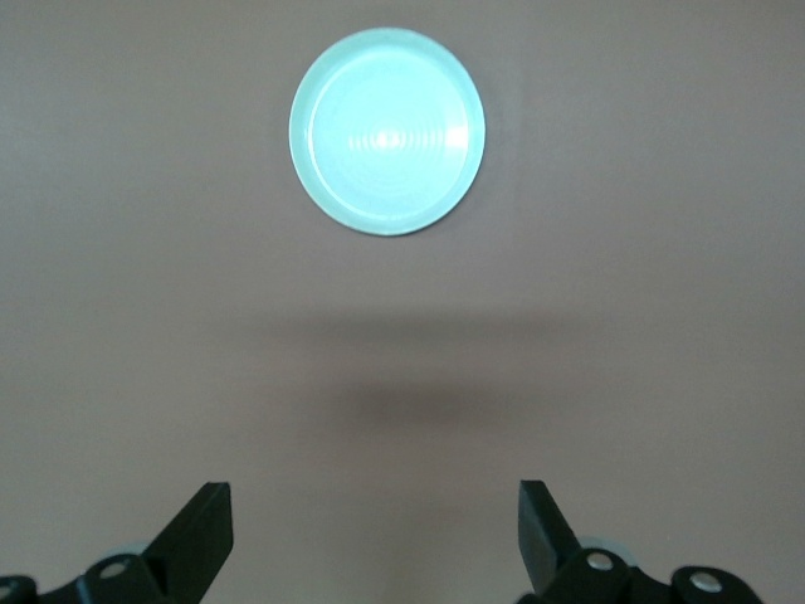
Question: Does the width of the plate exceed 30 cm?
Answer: No

